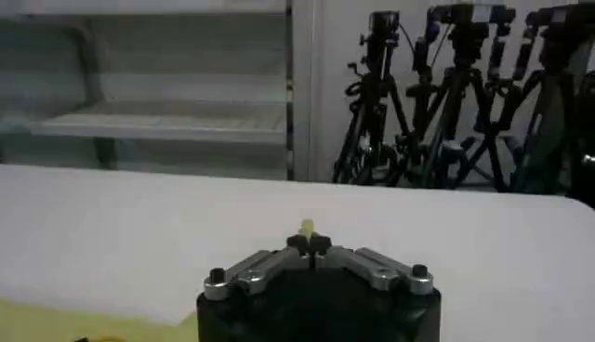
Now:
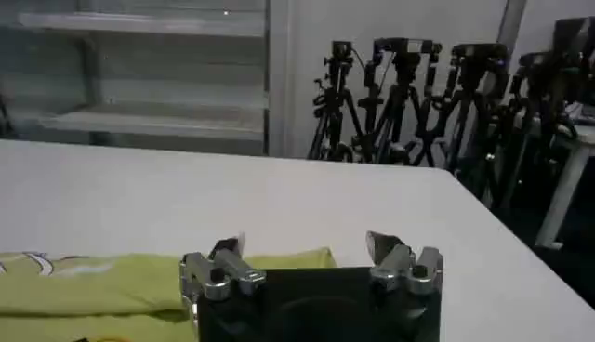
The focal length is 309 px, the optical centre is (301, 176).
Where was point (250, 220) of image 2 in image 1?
out of view
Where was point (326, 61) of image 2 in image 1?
[364, 40]
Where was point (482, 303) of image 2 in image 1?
out of view
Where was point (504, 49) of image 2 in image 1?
out of view
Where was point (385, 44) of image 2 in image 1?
[443, 12]
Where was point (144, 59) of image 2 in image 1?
[147, 49]
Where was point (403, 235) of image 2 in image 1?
out of view
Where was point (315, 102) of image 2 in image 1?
[348, 92]
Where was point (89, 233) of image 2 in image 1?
out of view
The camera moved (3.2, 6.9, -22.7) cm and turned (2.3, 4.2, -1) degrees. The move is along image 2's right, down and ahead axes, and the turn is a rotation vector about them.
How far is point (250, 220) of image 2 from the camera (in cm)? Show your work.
Same point in image 1: out of view, so can't triangulate
Depth ≈ 44.8 cm
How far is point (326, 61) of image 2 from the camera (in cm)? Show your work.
Same point in image 1: (364, 40)
Lens distortion: small
Without the rotation = (364, 40) rotated by (-2.3, -4.2, 1) degrees = (342, 57)
Parallax in x = 342 - 326 = 16 px
Pixels from centre = 342 - 301 = 41 px
Depth = (focal length · move right - pixels from centre · move ahead) / parallax = (309 · 3.2 - 41 · (-22.7)) / 16 = (988.8 - (-930.7)) / 16 = 1919.5 / 16 = 120.0 cm
